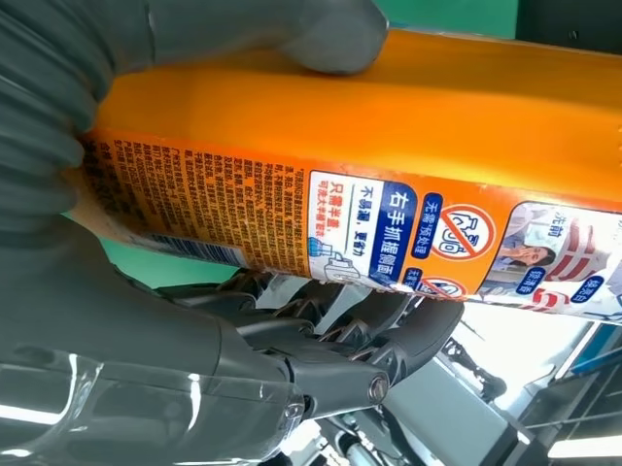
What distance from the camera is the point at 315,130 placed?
91 mm

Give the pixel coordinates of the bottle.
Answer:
[432,165]

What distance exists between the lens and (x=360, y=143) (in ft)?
0.293

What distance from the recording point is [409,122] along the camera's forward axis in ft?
0.286

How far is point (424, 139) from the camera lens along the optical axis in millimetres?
87

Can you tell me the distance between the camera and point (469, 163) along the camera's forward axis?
0.085 meters

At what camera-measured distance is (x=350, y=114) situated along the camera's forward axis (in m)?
0.090

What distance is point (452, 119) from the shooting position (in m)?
0.086

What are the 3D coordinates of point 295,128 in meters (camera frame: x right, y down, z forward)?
(-0.003, -0.023, 0.092)

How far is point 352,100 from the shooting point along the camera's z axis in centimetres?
9.0
